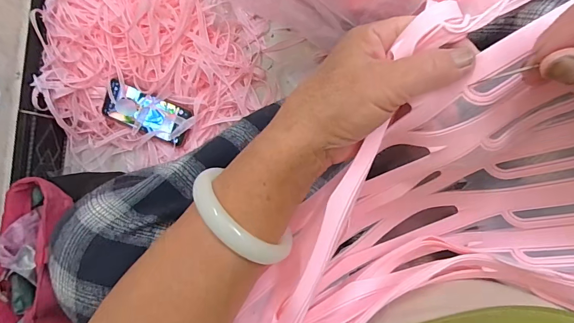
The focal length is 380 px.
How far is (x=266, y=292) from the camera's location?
0.270 m

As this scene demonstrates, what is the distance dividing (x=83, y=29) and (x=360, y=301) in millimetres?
656

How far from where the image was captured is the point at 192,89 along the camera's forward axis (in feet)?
2.196

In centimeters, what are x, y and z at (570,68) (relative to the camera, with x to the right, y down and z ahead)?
(12.4, -4.1, 16.5)

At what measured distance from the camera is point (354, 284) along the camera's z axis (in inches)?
11.60

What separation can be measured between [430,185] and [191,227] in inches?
7.19

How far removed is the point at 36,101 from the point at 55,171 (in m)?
0.138

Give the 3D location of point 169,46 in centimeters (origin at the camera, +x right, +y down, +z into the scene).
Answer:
(-20.8, -20.5, 66.9)

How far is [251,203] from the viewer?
214mm

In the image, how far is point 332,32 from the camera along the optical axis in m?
0.476

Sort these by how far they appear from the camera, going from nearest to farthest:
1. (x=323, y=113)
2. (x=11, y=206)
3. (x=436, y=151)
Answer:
(x=323, y=113) < (x=436, y=151) < (x=11, y=206)

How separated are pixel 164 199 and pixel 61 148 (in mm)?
571

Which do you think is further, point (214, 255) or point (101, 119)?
point (101, 119)

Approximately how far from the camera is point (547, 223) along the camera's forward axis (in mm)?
254

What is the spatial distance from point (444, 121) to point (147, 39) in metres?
0.587

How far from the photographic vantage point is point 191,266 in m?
0.212

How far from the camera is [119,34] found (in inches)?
26.52

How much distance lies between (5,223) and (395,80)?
2.074 feet

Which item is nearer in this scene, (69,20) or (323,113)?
(323,113)

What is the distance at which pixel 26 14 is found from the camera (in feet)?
2.129

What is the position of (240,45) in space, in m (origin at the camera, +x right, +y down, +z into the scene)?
(-0.085, -0.210, 0.681)

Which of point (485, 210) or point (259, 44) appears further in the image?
point (259, 44)

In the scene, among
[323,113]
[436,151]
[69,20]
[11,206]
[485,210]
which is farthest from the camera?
[69,20]
